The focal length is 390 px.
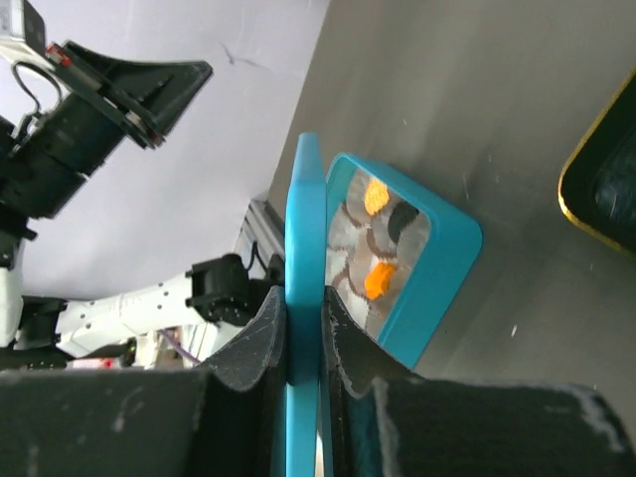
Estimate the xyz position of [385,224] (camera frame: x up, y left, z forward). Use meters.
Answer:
(0.018, -0.069, 0.400)

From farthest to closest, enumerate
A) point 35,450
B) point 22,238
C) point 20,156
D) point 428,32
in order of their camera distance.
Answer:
1. point 428,32
2. point 22,238
3. point 20,156
4. point 35,450

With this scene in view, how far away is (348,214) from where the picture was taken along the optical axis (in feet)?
1.497

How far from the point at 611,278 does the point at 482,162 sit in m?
0.137

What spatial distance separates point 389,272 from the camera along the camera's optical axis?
0.377 m

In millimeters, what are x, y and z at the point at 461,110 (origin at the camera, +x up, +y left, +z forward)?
(122, -134, 361)

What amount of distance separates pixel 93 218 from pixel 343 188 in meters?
0.547

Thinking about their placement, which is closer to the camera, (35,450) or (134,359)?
(35,450)

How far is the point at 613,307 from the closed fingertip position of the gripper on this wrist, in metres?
0.205

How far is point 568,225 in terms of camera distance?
0.868 feet

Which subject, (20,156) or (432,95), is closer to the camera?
(20,156)

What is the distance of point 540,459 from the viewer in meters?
0.030

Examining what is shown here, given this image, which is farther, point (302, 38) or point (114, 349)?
point (114, 349)

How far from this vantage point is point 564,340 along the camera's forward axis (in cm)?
25.7

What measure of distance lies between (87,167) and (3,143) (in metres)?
0.060

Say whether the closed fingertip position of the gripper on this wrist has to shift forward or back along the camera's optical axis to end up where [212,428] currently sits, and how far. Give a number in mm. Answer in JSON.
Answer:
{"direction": "back", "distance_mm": 117}

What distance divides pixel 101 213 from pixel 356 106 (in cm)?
53.7

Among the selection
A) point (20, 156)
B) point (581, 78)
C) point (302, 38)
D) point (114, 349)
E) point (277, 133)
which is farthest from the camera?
point (114, 349)

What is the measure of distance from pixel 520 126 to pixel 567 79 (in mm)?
43

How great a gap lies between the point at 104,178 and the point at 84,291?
0.846ft

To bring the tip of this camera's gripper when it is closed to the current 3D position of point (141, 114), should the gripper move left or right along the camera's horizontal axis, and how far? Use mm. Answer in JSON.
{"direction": "left", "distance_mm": 153}

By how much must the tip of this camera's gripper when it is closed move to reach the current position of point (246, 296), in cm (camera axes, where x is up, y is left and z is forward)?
(-5.5, 9.3, 38.5)

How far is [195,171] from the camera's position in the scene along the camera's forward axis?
778 millimetres

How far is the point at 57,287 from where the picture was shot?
78.6 centimetres

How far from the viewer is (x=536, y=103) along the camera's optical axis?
0.296m

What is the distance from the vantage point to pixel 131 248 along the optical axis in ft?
2.646

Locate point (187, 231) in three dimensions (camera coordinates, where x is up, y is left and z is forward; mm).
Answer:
(23, 279, 833)
